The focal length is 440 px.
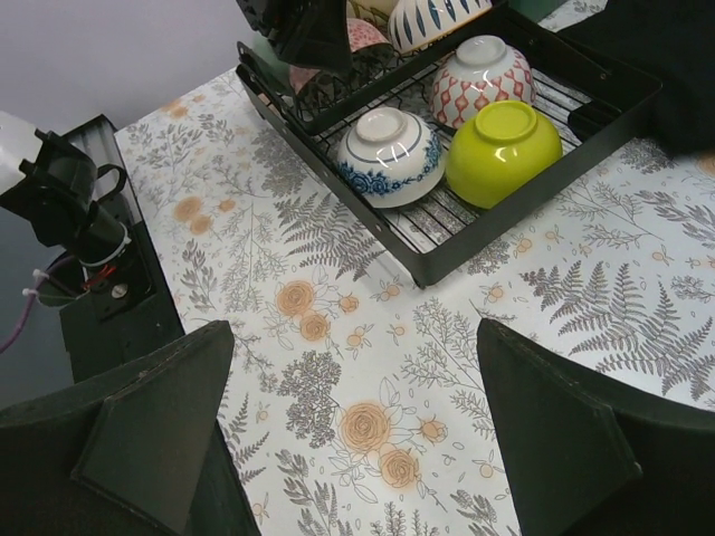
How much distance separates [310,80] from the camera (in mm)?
486

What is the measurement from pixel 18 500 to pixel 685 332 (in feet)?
1.338

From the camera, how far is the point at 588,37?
1.629 ft

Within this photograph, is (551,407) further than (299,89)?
No

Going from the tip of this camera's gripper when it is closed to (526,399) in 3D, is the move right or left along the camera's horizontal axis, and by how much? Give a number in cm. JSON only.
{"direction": "right", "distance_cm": 4.2}

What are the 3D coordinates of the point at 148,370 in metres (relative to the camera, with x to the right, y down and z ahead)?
(-0.046, 0.021, 0.096)

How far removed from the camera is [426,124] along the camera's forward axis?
43.7 cm

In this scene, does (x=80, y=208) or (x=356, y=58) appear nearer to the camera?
(x=80, y=208)

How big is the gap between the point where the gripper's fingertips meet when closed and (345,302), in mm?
272

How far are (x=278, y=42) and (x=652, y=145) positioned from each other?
375 millimetres

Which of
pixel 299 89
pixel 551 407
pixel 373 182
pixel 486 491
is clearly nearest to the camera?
pixel 551 407

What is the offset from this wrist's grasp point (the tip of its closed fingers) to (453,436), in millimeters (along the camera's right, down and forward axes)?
(74, 106, 185)

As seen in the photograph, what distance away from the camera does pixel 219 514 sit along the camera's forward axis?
0.343 meters

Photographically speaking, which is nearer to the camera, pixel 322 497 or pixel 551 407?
pixel 551 407

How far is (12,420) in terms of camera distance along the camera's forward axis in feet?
0.211

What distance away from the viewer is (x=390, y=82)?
0.522 meters

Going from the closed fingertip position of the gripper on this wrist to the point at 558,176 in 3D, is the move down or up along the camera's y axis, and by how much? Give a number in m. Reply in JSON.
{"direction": "up", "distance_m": 0.104}

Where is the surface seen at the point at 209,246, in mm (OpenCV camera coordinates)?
(-170, -31, 503)

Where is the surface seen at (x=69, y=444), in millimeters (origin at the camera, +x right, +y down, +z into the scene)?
(-44, 26, 66)

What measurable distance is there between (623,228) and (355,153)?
257mm

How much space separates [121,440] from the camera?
80 millimetres

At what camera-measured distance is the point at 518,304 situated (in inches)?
14.94

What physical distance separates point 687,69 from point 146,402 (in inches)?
21.12

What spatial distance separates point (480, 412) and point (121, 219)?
0.488m

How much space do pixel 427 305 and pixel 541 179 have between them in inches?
5.73

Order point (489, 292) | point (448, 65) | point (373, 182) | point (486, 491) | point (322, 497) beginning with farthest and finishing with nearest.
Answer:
point (448, 65) → point (373, 182) → point (489, 292) → point (322, 497) → point (486, 491)

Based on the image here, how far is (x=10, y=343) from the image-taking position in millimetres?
493
